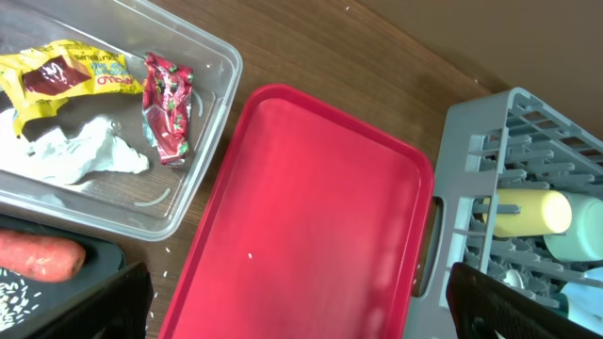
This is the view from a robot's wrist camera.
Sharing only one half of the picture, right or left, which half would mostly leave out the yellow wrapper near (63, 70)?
Right
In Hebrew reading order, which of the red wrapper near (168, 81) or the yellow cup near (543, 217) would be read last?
The red wrapper
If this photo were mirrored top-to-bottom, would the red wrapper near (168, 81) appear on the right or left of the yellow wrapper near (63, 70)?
Right
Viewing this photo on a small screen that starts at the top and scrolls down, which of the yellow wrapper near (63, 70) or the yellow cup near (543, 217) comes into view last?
The yellow cup
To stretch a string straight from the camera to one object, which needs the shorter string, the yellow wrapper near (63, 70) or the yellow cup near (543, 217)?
The yellow wrapper
